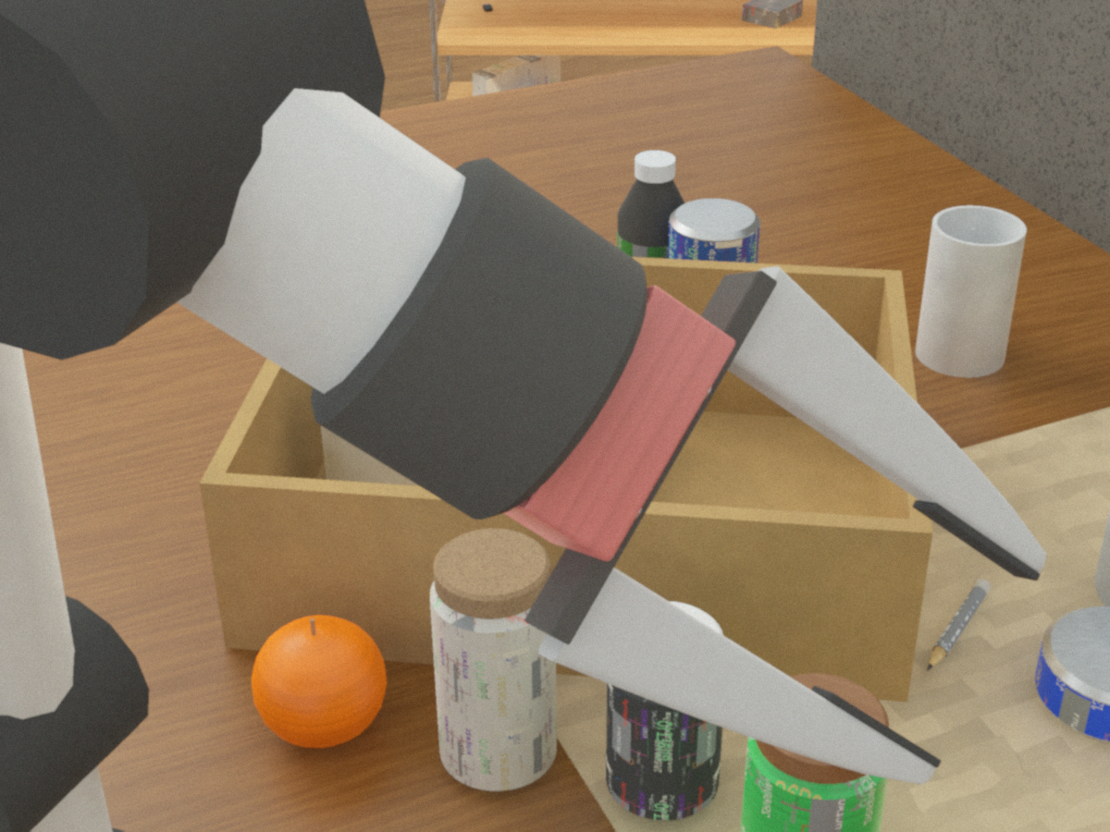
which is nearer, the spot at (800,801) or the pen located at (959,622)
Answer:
the spot at (800,801)
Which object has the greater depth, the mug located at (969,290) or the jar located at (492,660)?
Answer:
the mug
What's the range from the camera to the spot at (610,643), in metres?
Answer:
0.392 metres
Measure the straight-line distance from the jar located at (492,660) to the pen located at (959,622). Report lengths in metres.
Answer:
0.314 metres
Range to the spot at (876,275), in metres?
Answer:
1.088 metres
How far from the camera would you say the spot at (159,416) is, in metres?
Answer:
1.168 metres
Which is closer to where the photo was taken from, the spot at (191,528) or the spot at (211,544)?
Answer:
the spot at (211,544)
